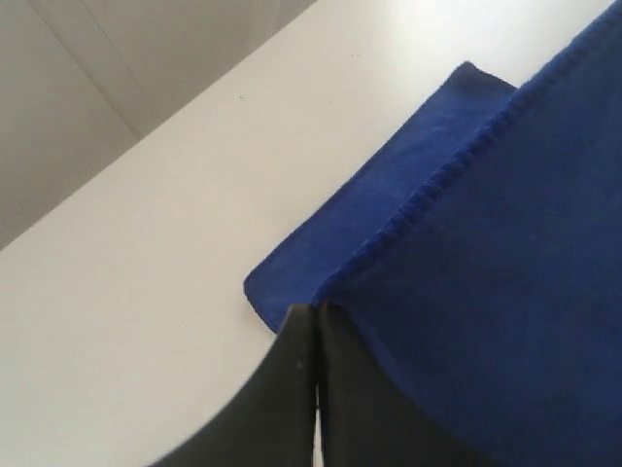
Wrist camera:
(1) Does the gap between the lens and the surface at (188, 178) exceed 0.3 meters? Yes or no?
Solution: Yes.
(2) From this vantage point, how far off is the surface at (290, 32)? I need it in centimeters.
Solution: About 53.5 centimeters.
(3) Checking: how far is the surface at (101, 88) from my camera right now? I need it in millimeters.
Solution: About 521 millimeters.
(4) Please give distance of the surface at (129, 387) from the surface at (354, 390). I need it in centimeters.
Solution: About 33.6 centimeters.
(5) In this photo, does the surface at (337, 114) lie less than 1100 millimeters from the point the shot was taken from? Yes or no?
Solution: Yes.
